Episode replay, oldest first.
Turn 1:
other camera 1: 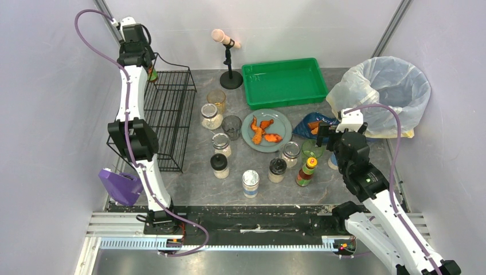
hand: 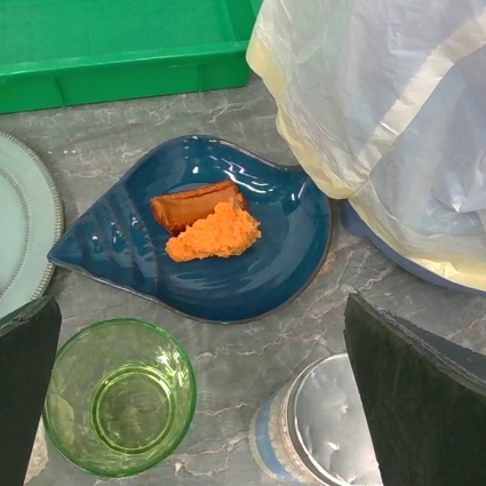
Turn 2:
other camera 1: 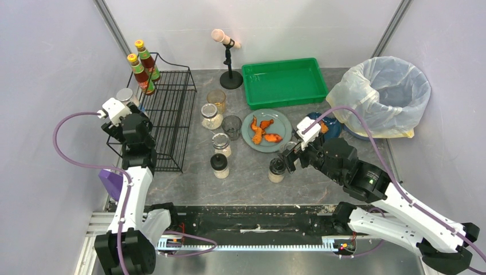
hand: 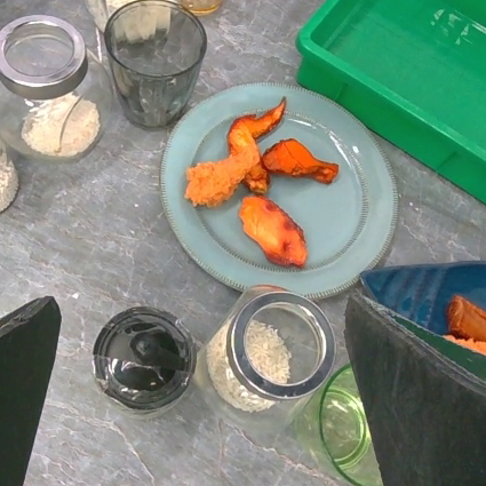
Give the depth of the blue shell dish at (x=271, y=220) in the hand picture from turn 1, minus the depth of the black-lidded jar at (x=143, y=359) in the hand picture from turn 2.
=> 4.1 inches.
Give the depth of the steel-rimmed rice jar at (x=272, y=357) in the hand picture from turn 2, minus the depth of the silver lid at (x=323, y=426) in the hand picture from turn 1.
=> 3.9 inches.
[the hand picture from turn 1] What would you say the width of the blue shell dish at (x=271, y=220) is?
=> Approx. 6.7 inches.
